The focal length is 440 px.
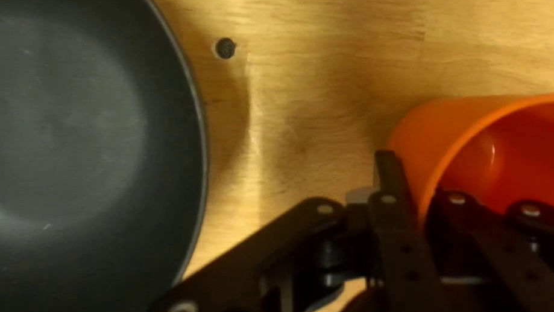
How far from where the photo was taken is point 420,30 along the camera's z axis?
0.634 ft

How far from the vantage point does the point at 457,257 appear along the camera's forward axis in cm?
11.0

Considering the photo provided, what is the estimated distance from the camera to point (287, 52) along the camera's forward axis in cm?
20.0

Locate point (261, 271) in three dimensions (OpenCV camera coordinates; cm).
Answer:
(-0.3, 2.5, 9.8)

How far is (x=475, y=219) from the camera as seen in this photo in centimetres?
11.3

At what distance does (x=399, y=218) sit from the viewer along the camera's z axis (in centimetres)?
11.3

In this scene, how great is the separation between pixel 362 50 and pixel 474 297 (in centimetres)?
13.3

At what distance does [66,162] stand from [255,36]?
0.344 ft

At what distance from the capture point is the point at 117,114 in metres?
0.209

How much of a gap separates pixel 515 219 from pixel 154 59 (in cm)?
14.0

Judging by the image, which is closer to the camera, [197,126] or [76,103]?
[197,126]

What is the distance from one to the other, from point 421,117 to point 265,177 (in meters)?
0.080

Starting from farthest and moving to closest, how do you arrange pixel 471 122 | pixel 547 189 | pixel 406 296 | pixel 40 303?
pixel 40 303
pixel 547 189
pixel 471 122
pixel 406 296

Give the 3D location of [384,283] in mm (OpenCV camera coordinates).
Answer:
(21, 25, 87)

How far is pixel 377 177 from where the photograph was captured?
14.8 centimetres

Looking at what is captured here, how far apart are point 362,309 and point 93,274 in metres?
0.155

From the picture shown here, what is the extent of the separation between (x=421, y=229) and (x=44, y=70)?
6.89 inches

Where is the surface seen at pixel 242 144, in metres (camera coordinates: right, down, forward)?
(-0.016, -0.006, 0.211)

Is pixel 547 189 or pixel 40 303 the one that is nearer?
pixel 547 189

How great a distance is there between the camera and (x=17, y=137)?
0.213 metres

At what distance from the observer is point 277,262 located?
0.331 feet

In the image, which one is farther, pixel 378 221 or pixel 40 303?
pixel 40 303

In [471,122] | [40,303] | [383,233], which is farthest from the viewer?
[40,303]
